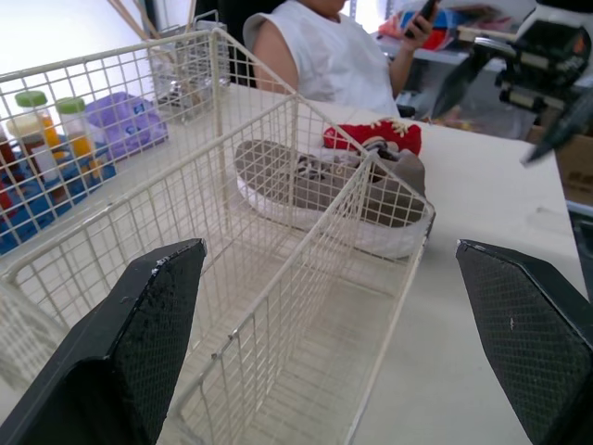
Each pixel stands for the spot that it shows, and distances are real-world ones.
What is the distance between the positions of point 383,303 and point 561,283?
30.7 cm

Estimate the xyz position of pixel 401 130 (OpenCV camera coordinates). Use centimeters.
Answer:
(16.4, -14.3, 58.3)

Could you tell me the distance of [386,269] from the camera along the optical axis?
0.397 metres

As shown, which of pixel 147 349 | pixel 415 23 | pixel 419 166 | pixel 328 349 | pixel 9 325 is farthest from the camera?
pixel 415 23

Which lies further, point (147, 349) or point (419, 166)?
point (419, 166)

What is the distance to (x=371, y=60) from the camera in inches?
43.47

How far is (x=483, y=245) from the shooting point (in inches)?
3.64

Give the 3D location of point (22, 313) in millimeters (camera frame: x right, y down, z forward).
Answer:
(-111, 38, 145)

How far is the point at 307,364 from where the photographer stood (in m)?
0.308

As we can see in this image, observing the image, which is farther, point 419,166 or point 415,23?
point 415,23

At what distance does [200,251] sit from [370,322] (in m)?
0.283

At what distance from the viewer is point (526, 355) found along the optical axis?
70 mm

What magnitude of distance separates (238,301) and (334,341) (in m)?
0.098

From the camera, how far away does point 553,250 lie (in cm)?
44.3

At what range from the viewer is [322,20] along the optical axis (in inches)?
40.35

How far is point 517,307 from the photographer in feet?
0.239

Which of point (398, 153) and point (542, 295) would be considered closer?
point (542, 295)

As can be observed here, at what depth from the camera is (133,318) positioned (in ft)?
0.199

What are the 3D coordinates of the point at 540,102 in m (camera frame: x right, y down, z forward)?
(0.176, -0.086, 0.264)

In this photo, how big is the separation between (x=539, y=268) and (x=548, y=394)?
23 millimetres

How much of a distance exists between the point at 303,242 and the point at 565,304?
152 millimetres

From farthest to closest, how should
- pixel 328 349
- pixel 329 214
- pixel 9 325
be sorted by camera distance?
pixel 328 349 → pixel 329 214 → pixel 9 325

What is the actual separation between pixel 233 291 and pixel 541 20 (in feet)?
1.088
